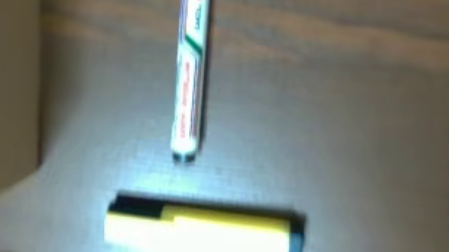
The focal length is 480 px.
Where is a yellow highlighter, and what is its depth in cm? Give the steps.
Pixel: (248, 238)
Endpoints: (105, 222), (302, 243)
Size in pixels = sqrt((302 - 105)^2 + (243 - 222)^2) = 198 px
True size ≈ 11.6 cm
Distance from the camera = focal length * true size / size in pixels = 480 * 11.6 / 198 = 28.1 cm
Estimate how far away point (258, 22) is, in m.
0.258
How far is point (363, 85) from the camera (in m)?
0.256
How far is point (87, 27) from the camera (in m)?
0.273
